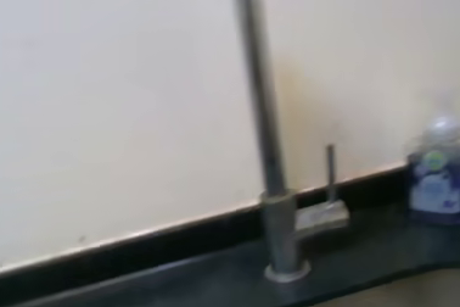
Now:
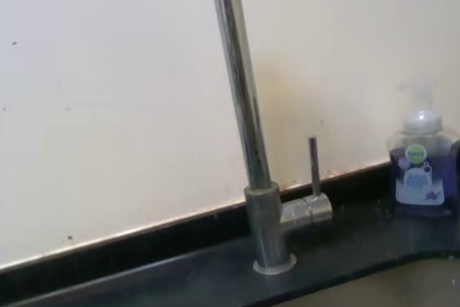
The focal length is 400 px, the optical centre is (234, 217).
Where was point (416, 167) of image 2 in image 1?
[434, 174]
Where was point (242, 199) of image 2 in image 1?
[255, 201]
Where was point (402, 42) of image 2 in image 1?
[422, 44]
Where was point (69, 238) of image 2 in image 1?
[81, 239]
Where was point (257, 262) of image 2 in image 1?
[270, 268]
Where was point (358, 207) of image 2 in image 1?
[373, 212]
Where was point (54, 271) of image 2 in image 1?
[66, 271]
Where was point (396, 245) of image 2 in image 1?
[411, 254]
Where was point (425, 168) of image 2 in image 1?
[443, 176]
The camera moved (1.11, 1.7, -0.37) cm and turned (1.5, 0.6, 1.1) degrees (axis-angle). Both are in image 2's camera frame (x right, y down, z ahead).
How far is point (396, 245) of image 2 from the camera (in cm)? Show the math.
Same point in image 1: (411, 254)
Lens distortion: small
Without the rotation = (411, 254) rotated by (-1.5, -0.6, -1.1) degrees = (407, 261)
Parallax in y = 261 - 245 = 16 px
Pixels from centre = 261 - 217 = 44 px
Depth = (focal length * move down - pixels from centre * move ahead) / parallax = (400 * 1.7 - 44 * (-0.37)) / 16 = (680 - (-16.28)) / 16 = 696.28 / 16 = 43.5 cm
